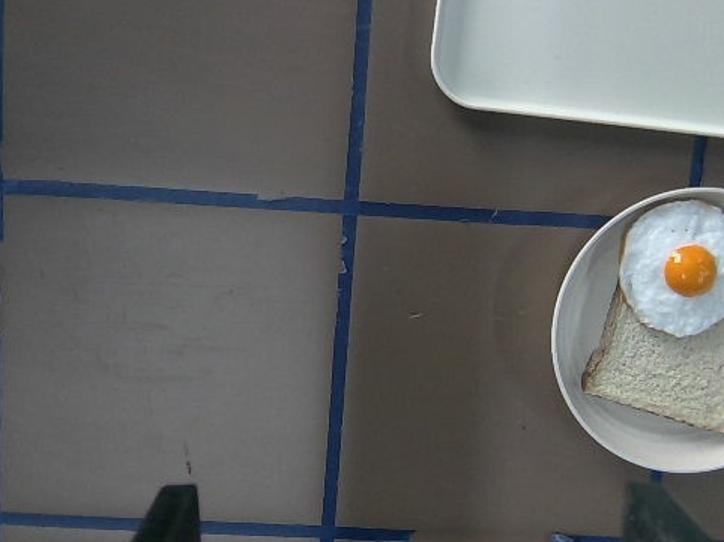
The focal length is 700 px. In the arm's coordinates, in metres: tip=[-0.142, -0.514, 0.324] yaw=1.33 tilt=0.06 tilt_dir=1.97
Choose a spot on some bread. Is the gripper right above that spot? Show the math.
Bread: at (688, 380)
Spot straight below the gripper: (350, 297)
Offset right in the picture ≈ 0.235 m
Offset up in the picture ≈ -0.062 m
Picture right, in the arm's axes = (cos(yaw), sin(yaw)) = (cos(1.33), sin(1.33)) = (0.238, 0.971)
Picture up, in the arm's axes = (-sin(yaw), cos(yaw)) = (-0.971, 0.238)
Move = offset right · picture right + offset up · picture up = 0.235 · (0.238, 0.971) + (-0.062) · (-0.971, 0.238) = (0.116, 0.213) m
New position = tip + move = (-0.142, -0.514) + (0.116, 0.213) = (-0.026, -0.301) m
Length of the move = √(0.116² + 0.213²) = 0.243 m
Lined up (within 0.02 m)? 0.243 ≥ 0.02, so no
